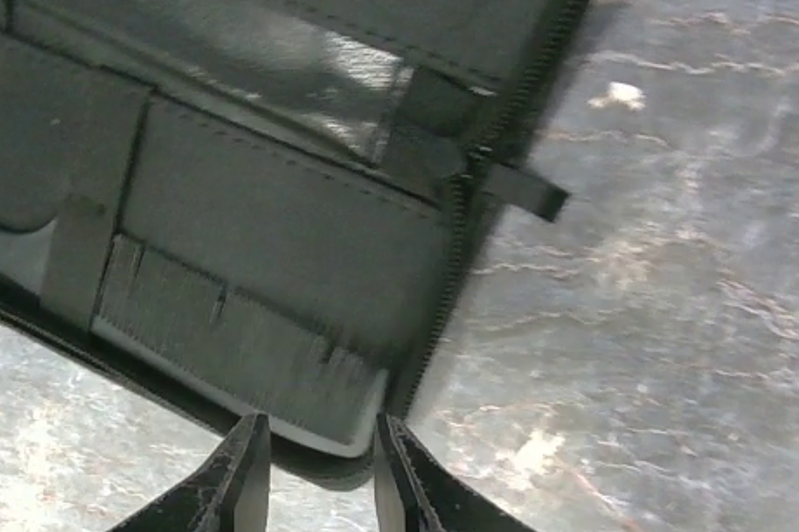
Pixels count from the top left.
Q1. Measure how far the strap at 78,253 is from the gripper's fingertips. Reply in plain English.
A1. About 0.113 metres from the strap at 78,253.

